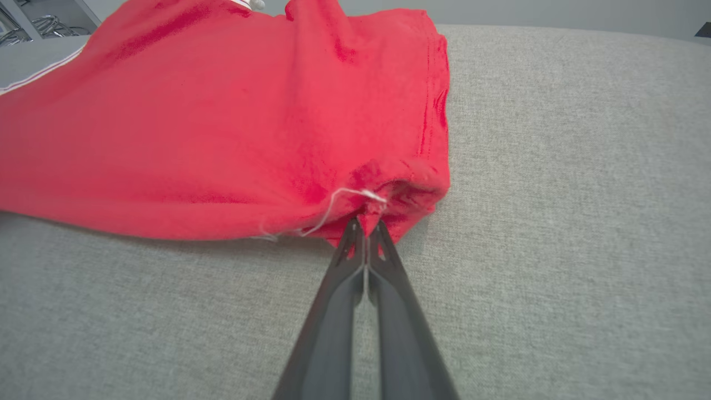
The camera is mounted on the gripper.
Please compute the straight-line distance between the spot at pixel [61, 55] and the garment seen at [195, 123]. 26.7 cm.
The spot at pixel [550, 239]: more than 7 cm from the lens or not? Yes.
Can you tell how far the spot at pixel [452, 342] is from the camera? 11.8 cm.
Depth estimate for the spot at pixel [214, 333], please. 12.8 cm.
